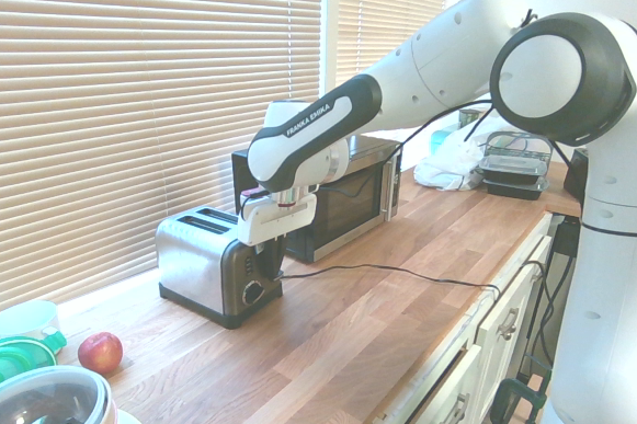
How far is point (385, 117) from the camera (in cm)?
56.5
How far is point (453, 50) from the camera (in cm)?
49.0
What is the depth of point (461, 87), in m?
0.513
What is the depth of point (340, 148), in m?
0.729
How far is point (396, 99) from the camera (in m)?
0.550
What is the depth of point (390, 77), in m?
0.547
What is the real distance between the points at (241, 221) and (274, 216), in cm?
7.1
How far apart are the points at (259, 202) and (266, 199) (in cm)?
2.3
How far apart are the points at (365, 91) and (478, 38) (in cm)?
13.7
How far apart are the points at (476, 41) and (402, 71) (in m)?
0.091
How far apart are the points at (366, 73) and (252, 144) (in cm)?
20.9
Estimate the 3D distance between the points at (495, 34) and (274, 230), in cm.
50.0
